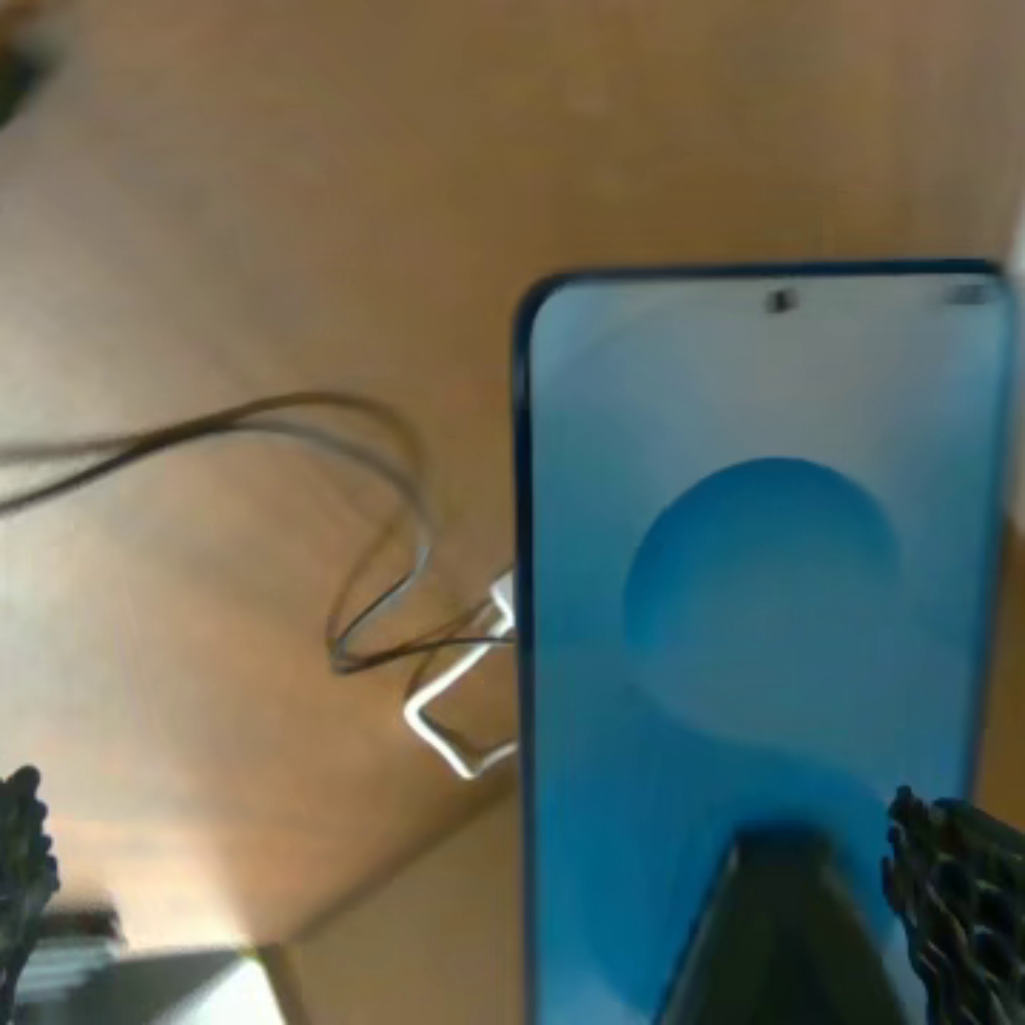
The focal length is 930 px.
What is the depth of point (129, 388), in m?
0.298
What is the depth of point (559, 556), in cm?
13.2
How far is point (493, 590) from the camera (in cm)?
54.7
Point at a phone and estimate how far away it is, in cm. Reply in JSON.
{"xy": [764, 408], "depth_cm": 13.0}
